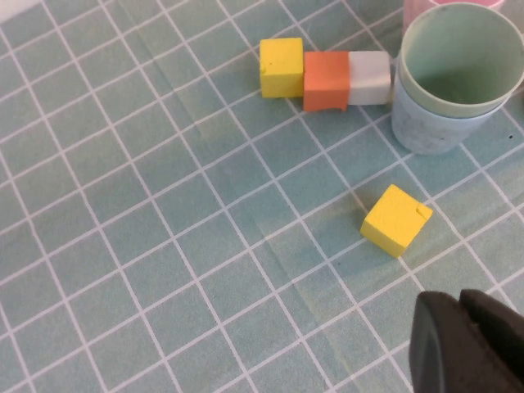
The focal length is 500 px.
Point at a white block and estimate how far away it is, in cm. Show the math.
Pixel: (370, 74)
Opposite edges: (370, 51), (370, 104)
Apparent size = 104 - 51 = 53 px
Actual size: about 4.2 cm
Distance from the camera = focal length * actual size / apparent size = 500 * 4.2 / 53 = 39.6 cm
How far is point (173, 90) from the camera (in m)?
0.452
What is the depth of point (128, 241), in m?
0.406
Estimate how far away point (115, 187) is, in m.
0.424
